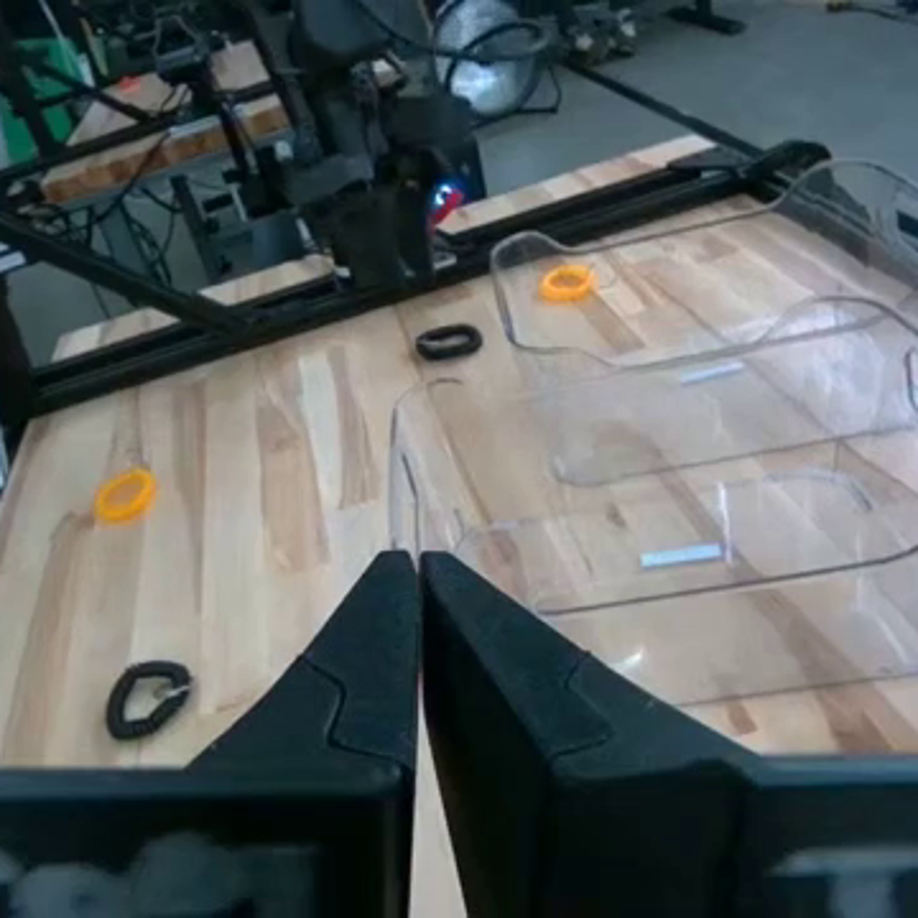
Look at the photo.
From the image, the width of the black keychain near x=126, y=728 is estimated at 2.1 inches.
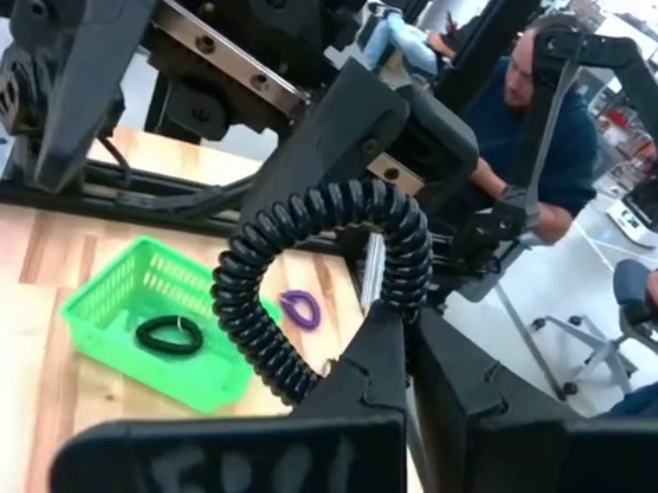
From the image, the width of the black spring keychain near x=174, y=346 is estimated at 1.4 inches.
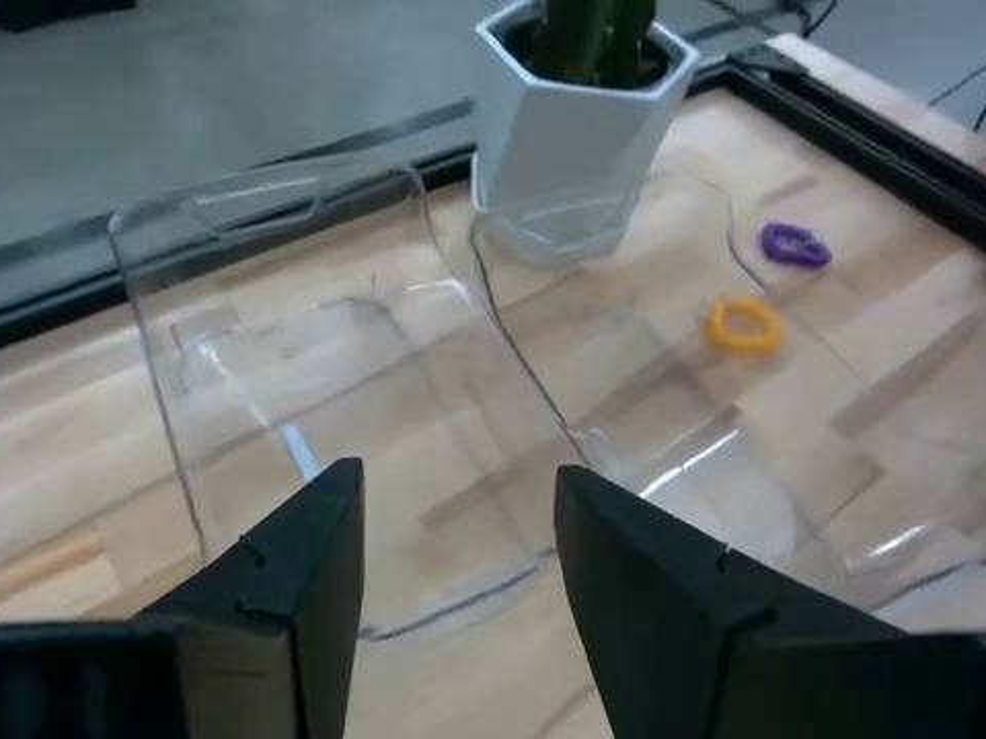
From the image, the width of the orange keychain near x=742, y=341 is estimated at 2.2 inches.
